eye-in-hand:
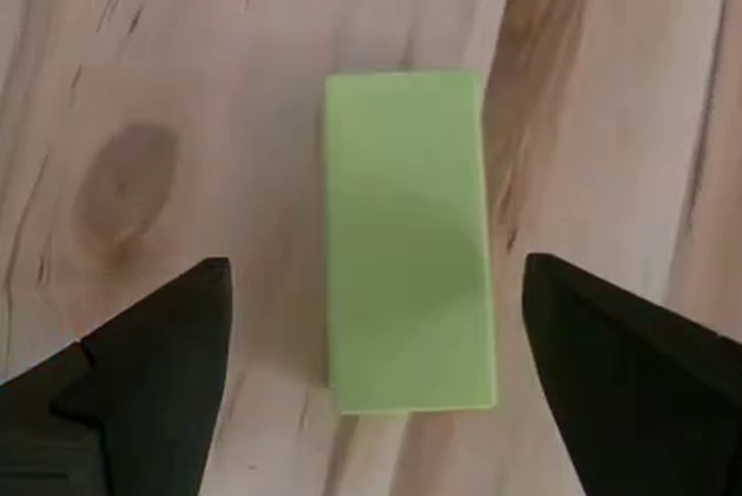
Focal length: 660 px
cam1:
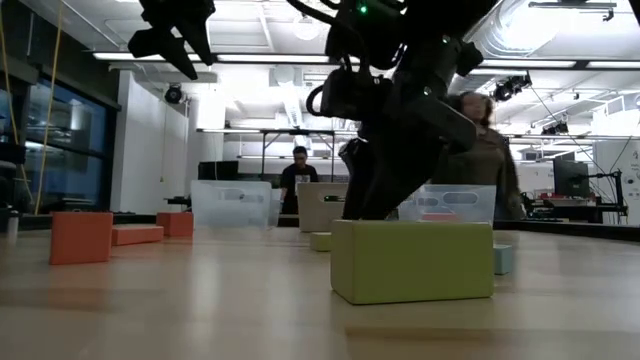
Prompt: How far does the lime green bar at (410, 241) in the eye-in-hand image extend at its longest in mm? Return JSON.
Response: {"value_mm": 62}

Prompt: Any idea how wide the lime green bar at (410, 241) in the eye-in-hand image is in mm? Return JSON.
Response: {"value_mm": 29}

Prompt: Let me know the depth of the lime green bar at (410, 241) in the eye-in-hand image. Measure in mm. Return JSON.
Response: {"value_mm": 119}

